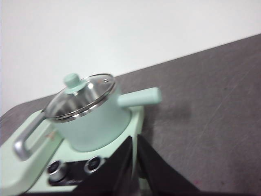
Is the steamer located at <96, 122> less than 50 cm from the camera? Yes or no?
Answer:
yes
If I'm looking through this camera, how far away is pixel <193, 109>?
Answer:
0.432 m
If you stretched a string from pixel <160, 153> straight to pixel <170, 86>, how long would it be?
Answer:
0.252 m
